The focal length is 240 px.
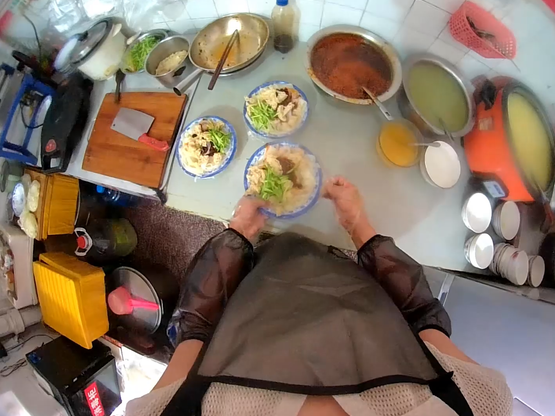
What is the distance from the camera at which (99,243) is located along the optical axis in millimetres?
1136

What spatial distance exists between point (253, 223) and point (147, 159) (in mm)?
401

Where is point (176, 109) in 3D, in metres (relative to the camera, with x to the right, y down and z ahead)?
(-0.303, -0.291, 0.631)

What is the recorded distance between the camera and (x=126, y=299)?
1047mm

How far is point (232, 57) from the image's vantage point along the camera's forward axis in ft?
2.146

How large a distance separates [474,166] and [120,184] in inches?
43.62

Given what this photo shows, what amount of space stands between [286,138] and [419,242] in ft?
1.706

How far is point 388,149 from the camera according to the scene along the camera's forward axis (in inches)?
25.95

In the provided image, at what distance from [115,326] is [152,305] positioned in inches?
13.34

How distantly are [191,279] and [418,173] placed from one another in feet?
2.263

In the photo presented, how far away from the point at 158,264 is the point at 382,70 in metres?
1.563

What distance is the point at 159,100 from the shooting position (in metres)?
0.646

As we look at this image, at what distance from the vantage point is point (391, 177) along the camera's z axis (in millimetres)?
676

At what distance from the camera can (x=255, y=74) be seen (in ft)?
2.233

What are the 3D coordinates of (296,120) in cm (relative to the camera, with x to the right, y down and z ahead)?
(4.8, -22.8, 59.5)

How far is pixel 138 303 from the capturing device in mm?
1059

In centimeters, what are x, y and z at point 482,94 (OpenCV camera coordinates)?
(59.3, -34.0, 45.1)

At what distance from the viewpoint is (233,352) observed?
213mm
